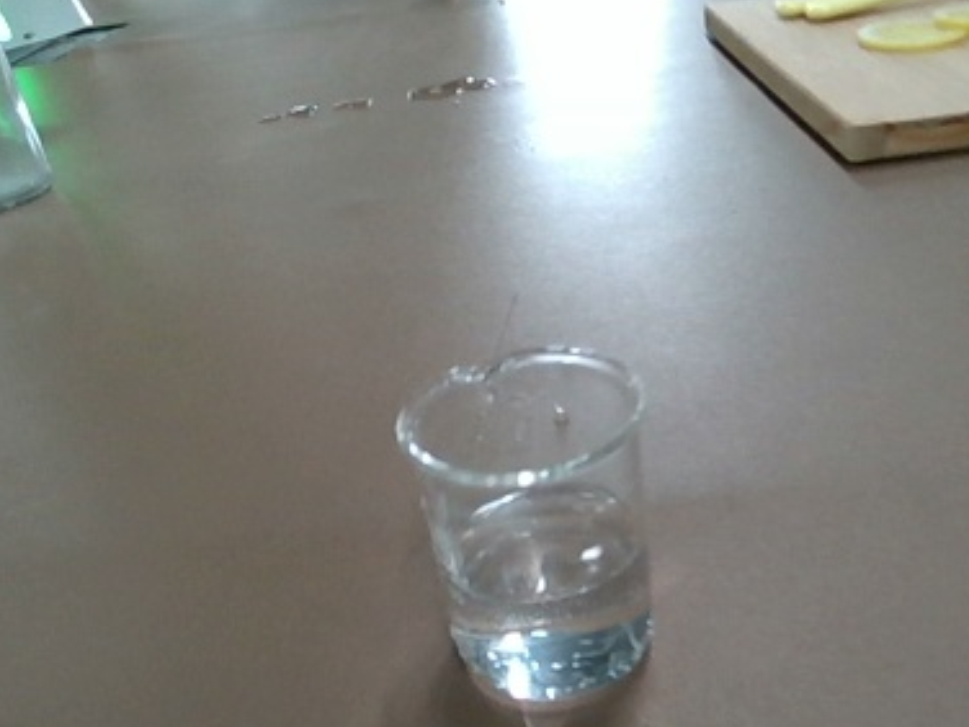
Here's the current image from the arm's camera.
For my lab report, what is the width of the cup near (524, 444) (inches)? Tell me briefly.
Answer: The cup near (524, 444): about 1.7 inches.
How long is the cup near (524, 444) at its longest point (inches)? Tell me briefly.
Answer: around 2.9 inches
Tell me the distance from the viewpoint to the cup near (524, 444). I need it in inches. Tell me briefly.
Answer: 8.1 inches, roughly.
